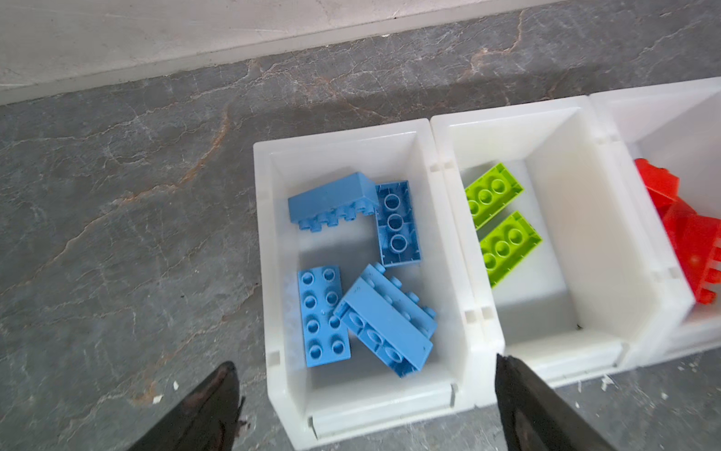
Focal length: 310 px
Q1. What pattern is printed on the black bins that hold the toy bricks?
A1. The bins are white and plain.

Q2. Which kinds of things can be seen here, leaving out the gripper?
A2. Toy bricks, white bins, a grey veined surface

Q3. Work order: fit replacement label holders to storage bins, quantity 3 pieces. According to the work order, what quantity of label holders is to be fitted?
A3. 3 pieces

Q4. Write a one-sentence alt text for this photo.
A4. Toy bricks sorted by colour into white bins on a grey, veined stone-like surface.

Q5. I want to know how far point (94, 423) is from the camera. [metres] Answer in JSON.
A5. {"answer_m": 0.236}

Q6. Please tell me the depth of point (79, 306) as seen from the camera. [metres] Answer in JSON.
A6. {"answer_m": 0.255}

